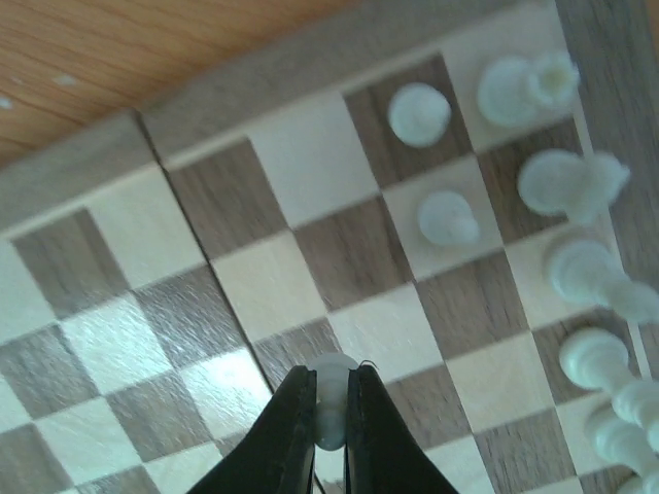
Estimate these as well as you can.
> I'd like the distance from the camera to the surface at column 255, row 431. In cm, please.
6.1 centimeters
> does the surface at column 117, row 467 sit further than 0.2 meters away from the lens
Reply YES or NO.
NO
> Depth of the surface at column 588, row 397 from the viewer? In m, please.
0.137 meters
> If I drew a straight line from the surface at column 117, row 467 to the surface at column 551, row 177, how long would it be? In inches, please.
7.0 inches
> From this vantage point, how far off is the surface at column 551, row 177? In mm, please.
110 millimeters
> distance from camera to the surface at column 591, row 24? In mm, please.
111 millimeters
